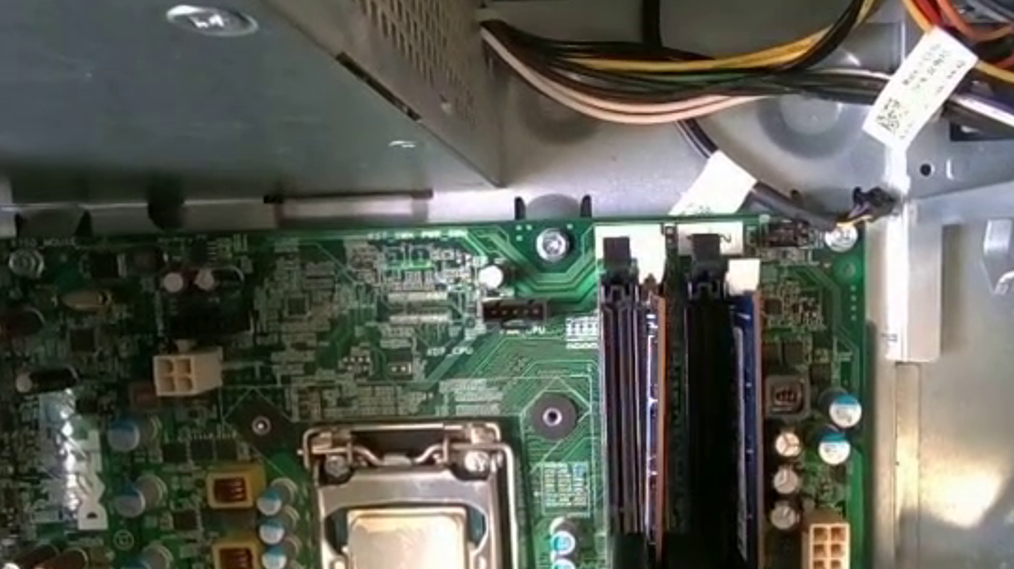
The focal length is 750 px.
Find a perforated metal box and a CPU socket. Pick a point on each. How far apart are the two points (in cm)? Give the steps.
Perforated metal box: at (217, 32), depth: about 6.1 cm
CPU socket: at (415, 498), depth: about 18.8 cm
Gap in the image plane: about 6.8 cm
Depth gap = 18.8 - 6.1 = 12.7 cm
Distance = sqrt(gap in the image plane^2 + depth gap^2) = sqrt(6.8^2 + 12.7^2) = 14.4 cm
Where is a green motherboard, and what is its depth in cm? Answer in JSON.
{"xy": [285, 451], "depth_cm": 19.1}
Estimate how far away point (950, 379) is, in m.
0.208
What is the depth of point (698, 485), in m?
0.157
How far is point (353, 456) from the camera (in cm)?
18.8
